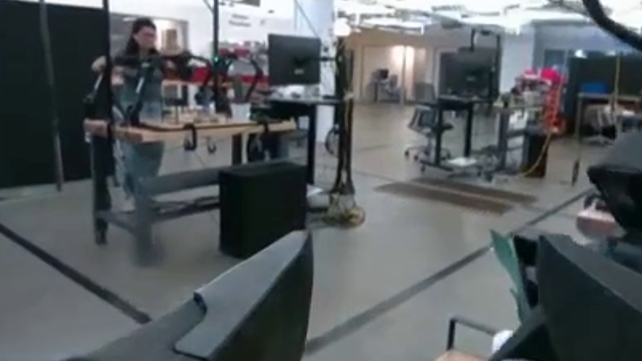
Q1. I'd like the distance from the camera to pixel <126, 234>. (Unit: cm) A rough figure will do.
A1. 396

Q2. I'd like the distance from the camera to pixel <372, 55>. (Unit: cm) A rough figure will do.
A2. 553

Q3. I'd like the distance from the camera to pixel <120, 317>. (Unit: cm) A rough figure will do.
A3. 275

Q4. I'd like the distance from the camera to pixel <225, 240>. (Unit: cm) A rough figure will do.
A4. 367

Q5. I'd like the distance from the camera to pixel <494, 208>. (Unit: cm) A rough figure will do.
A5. 473

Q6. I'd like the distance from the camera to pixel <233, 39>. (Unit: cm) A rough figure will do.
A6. 515

